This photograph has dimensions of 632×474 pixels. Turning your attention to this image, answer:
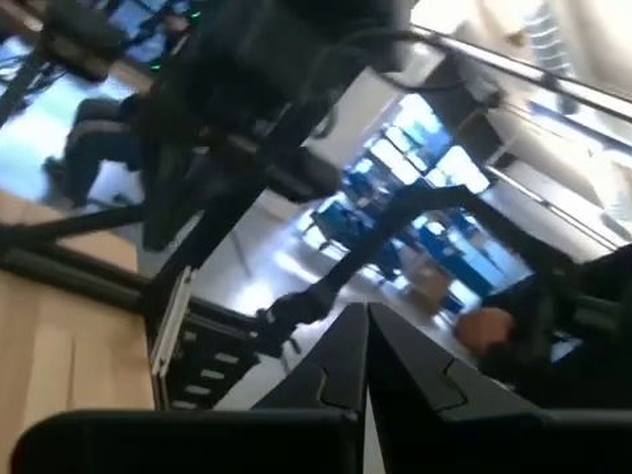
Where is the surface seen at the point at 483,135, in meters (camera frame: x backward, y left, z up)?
(-4.702, -1.875, 1.135)

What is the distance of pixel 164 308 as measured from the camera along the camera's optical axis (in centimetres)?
63.0

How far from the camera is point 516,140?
15.107 ft

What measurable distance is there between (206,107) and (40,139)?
2848 mm

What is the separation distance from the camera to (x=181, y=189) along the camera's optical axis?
247 millimetres

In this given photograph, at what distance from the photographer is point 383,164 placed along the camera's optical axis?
4.659 metres

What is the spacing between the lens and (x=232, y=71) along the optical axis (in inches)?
9.24

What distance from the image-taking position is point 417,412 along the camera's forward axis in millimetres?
65

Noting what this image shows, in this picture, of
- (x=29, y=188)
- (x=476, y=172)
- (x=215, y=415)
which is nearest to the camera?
(x=215, y=415)

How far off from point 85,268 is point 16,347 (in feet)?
0.539

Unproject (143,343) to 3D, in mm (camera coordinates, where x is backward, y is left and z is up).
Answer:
(-597, 238, -148)

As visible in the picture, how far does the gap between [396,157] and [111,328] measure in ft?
14.360

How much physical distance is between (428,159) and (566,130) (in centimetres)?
152.0

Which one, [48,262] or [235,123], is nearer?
[235,123]

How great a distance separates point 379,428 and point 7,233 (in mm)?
575

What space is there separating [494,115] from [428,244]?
163.2 cm

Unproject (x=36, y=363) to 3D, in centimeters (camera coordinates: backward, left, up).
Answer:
(-46.1, 29.7, -13.5)

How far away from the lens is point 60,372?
18.58 inches

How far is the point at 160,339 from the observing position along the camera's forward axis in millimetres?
594

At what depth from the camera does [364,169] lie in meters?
4.654

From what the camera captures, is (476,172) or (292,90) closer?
(292,90)

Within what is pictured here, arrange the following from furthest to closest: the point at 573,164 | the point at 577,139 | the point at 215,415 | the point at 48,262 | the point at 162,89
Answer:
1. the point at 573,164
2. the point at 577,139
3. the point at 48,262
4. the point at 162,89
5. the point at 215,415

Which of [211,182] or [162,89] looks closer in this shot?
[162,89]
